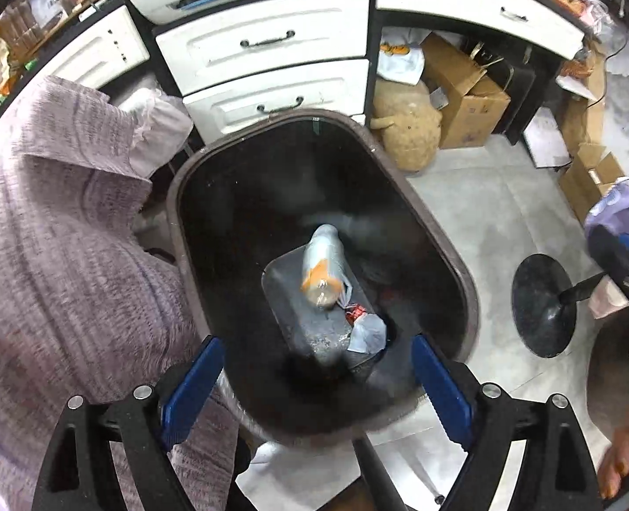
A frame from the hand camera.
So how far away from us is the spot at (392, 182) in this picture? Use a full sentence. The spot at (392, 182) sits 232 mm from the camera.
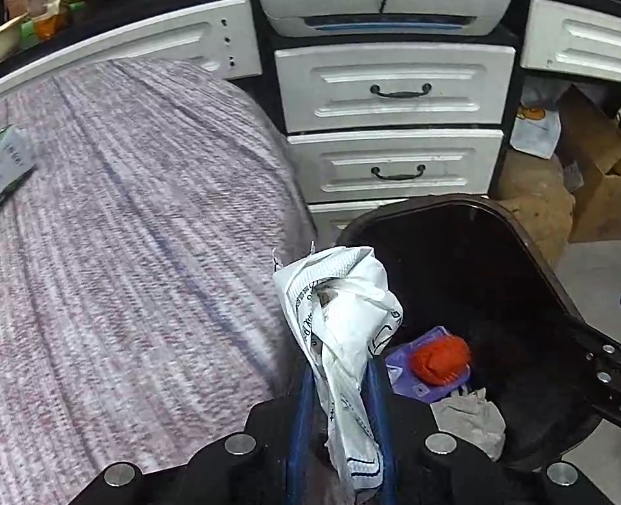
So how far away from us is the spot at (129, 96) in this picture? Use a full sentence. The spot at (129, 96) sits 341 mm from the camera.
